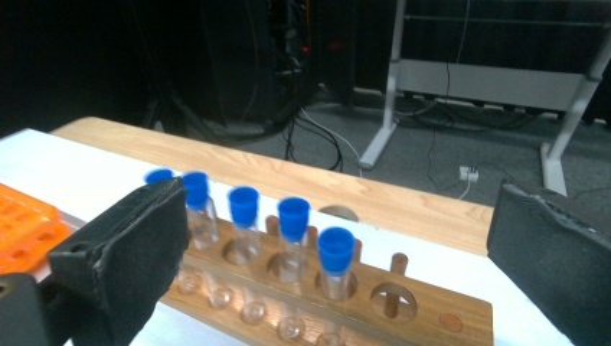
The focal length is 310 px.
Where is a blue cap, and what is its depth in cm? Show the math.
Location: (336, 240)
Edges: (337, 228), (337, 274)
Apparent span = 274 - 228 = 46 px
Real span ~ 2.0 cm
Distance = focal length * real span / apparent span = 310 * 2.0 / 46 = 13.5 cm
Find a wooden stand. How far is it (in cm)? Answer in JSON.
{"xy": [398, 312], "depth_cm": 22.0}
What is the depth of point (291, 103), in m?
1.864
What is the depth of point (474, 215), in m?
0.345
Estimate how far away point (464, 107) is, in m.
1.893
